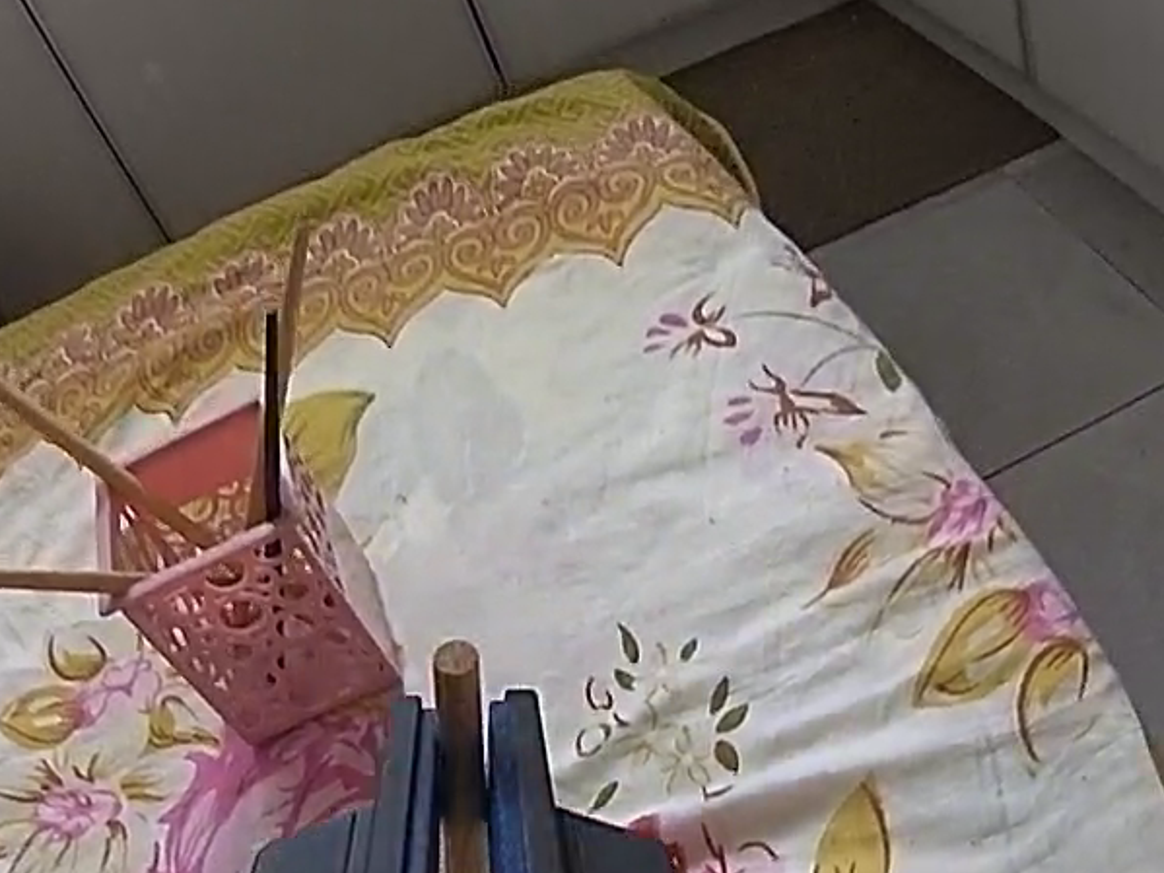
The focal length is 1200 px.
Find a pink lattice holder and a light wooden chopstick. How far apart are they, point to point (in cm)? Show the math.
Pink lattice holder: pixel (273, 619), depth ≈ 41.8 cm
Light wooden chopstick: pixel (78, 452), depth ≈ 44.0 cm
Gap across the image ≈ 9.8 cm
Depth gap = 44.0 - 41.8 = 2.2 cm
Straight-line distance = √(gap across the image² + depth gap²) = √(9.8² + 2.2²) = 10.0 cm
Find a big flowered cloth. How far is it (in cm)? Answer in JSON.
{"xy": [607, 434], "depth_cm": 50.5}
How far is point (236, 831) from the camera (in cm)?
42.9
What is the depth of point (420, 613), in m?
0.475
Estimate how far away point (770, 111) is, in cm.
120.6
